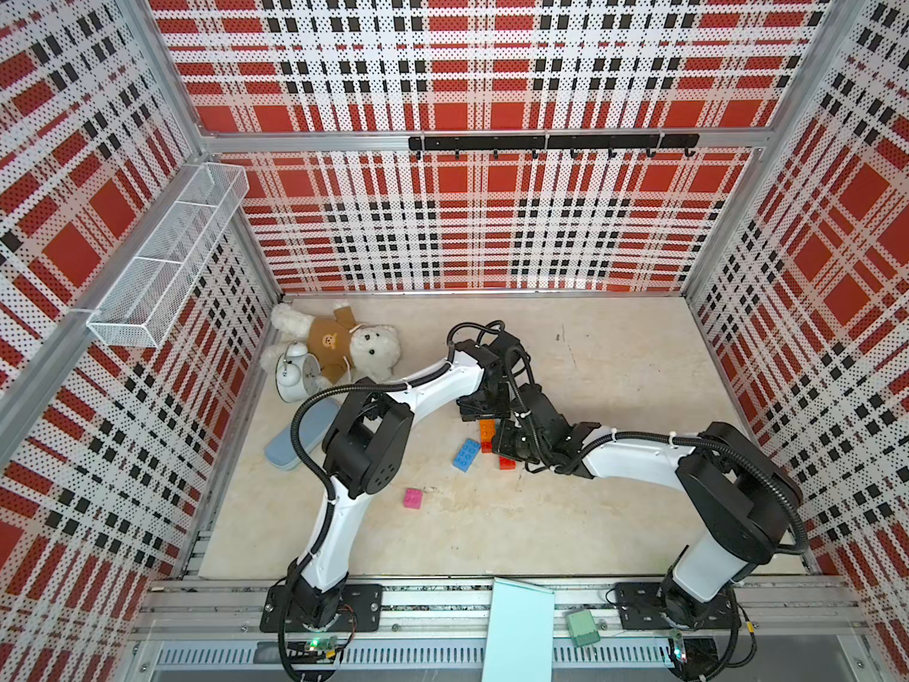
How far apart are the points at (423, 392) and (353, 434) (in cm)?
10.6
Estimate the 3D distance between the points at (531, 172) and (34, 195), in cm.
85.5
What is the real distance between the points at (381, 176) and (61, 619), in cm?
93.0
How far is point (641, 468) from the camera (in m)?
0.561
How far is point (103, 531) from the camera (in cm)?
67.9
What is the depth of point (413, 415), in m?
0.546
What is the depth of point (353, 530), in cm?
62.5
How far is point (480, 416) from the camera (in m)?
0.860
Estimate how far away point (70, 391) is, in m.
0.626
